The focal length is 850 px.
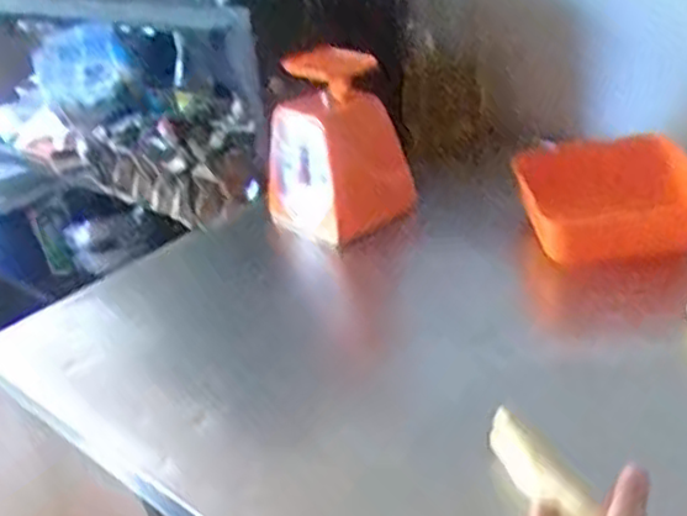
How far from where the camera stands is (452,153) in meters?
1.021

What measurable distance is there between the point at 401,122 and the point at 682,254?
423 mm

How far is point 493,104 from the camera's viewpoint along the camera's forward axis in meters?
1.005

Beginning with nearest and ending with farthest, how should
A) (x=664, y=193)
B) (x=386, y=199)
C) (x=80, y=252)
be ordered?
(x=664, y=193), (x=386, y=199), (x=80, y=252)

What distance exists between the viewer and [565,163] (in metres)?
0.764

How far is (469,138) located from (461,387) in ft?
0.971

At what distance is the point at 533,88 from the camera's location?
1.001 m

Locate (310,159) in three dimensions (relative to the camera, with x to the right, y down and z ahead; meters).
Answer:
(-0.032, -0.096, 0.828)

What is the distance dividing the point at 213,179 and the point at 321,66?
225 mm

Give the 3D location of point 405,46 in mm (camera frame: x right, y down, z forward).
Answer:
(71, -244, 975)

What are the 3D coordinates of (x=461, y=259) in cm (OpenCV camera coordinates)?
(14.7, 0.2, 104.7)

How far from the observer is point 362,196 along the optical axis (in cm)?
80.7

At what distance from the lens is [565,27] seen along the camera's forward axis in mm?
979

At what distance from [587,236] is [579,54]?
14.74 inches

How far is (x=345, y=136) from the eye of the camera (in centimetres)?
76.9

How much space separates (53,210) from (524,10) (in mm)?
1202

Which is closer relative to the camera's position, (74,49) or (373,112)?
(373,112)

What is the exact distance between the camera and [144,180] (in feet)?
3.875

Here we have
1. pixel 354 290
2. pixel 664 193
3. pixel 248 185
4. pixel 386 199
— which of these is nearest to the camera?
pixel 664 193

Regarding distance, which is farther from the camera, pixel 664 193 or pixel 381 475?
pixel 381 475

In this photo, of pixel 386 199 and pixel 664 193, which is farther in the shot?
pixel 386 199

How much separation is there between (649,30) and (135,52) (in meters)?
0.949

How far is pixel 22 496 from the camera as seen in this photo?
1.477 m
